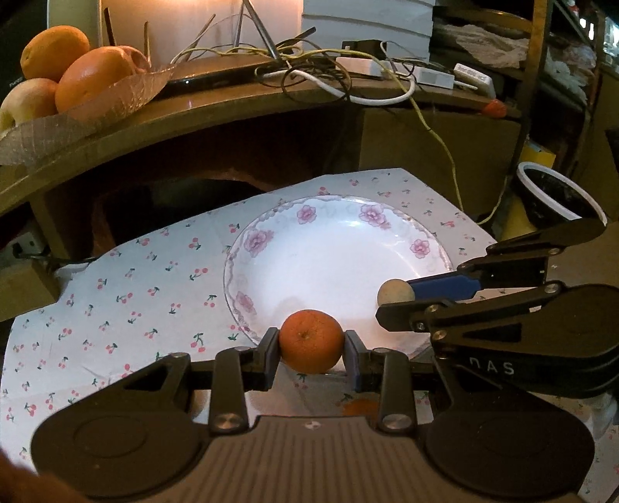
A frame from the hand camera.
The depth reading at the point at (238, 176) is 13.1 inches.
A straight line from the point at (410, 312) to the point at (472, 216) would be 19.8 inches long.
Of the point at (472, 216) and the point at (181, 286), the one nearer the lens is the point at (181, 286).
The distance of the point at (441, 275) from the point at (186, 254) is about 9.1 inches.
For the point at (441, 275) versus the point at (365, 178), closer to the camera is the point at (441, 275).
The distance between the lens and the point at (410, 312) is 6.0 inches.
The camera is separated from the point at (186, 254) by 10.6 inches.
